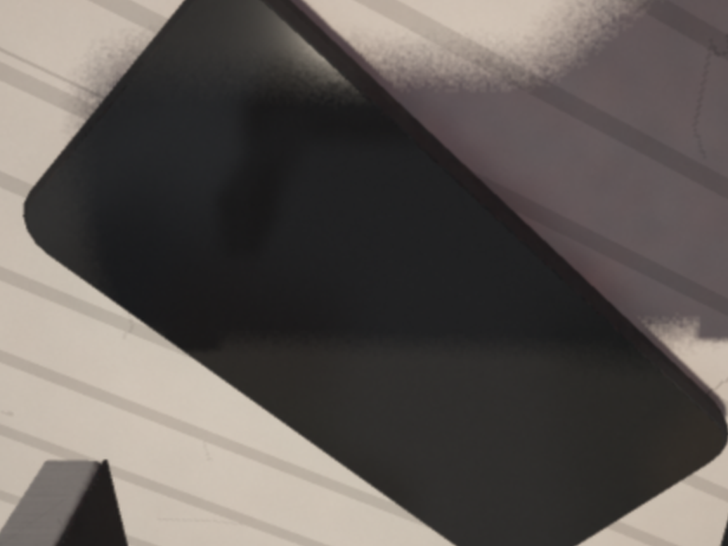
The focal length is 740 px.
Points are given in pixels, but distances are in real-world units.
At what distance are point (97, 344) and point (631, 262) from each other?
0.128 metres

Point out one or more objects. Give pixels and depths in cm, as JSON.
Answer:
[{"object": "phone", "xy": [364, 285], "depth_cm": 16.1}]

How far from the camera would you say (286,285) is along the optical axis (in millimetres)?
163

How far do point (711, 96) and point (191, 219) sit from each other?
0.109 meters

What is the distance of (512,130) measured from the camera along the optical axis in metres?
0.148

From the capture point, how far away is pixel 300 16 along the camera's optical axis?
0.136 meters

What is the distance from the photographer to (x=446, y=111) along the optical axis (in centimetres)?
14.8

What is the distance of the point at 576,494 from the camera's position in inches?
7.37

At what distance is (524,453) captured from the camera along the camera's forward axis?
18.1 centimetres

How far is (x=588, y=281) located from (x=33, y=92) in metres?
0.125

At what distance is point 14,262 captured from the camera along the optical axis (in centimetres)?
17.6

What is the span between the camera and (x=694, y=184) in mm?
151

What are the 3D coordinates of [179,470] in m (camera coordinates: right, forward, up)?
(-0.049, 0.206, -0.052)

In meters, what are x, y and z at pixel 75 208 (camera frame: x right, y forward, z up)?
(-0.059, 0.158, 0.013)
